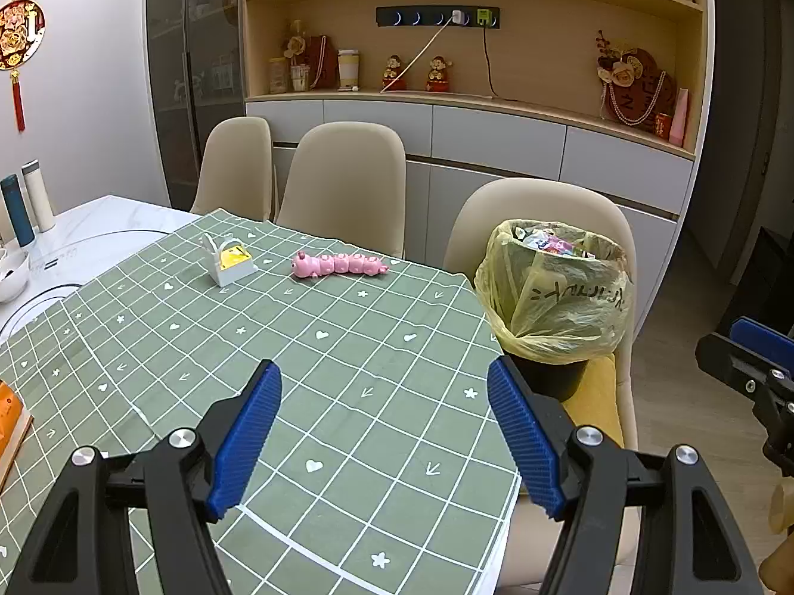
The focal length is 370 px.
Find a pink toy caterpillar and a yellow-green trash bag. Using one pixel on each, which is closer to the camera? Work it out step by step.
Pink toy caterpillar: at (304, 264), depth ≈ 52.5 cm
Yellow-green trash bag: at (557, 310), depth ≈ 45.1 cm
Compare the depths: 45.1 < 52.5
Answer: yellow-green trash bag
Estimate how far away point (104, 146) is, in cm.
148.9
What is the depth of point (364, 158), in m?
1.064
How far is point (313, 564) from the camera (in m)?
0.212
